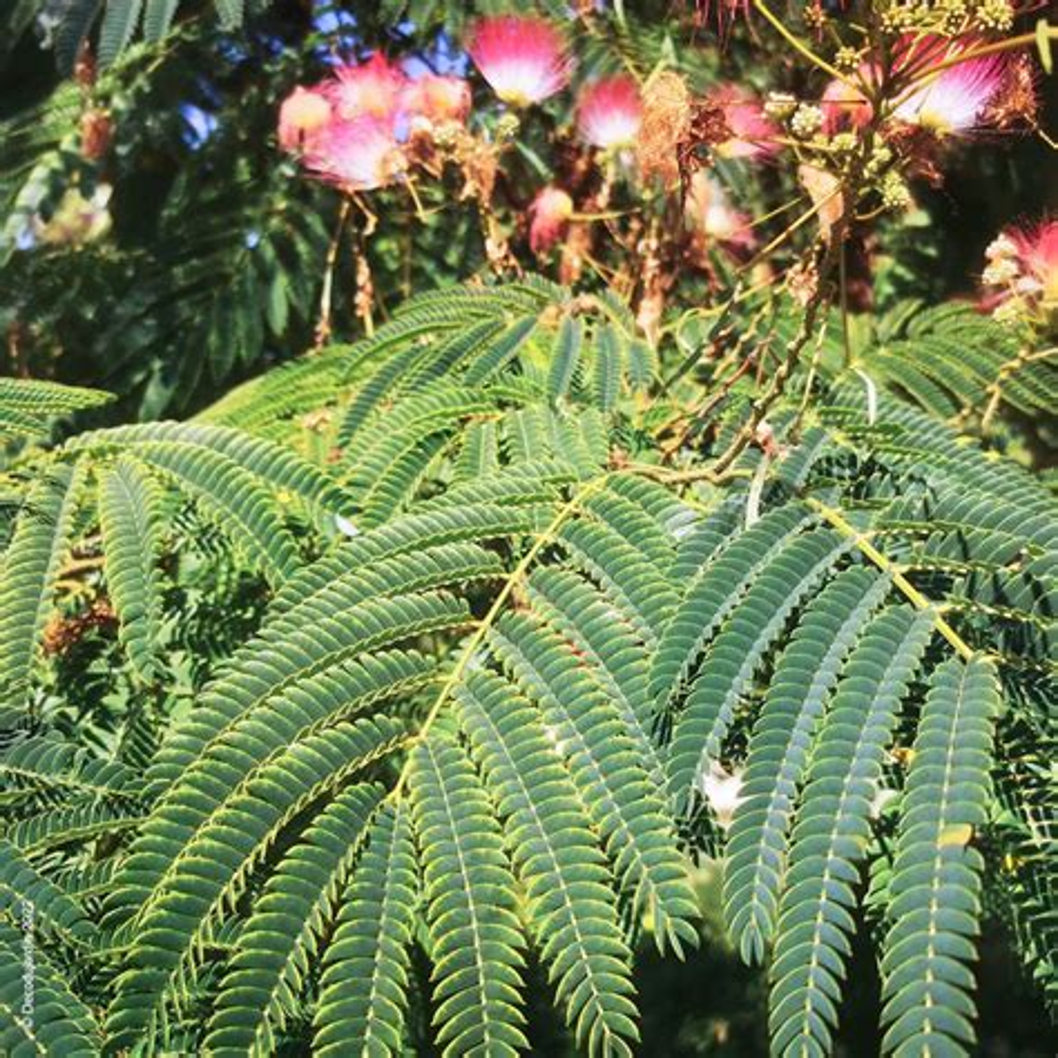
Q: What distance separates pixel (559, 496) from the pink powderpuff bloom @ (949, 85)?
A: approx. 20.1 centimetres
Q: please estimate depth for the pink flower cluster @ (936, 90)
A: approx. 74.9 centimetres
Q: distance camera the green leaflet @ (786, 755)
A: approx. 63.4 centimetres
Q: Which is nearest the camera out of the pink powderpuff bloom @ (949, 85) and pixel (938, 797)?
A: pixel (938, 797)
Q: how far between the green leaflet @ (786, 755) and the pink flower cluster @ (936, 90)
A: approx. 25.8 centimetres
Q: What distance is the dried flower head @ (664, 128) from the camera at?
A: approx. 74.1 centimetres
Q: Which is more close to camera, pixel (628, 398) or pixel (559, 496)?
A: pixel (559, 496)
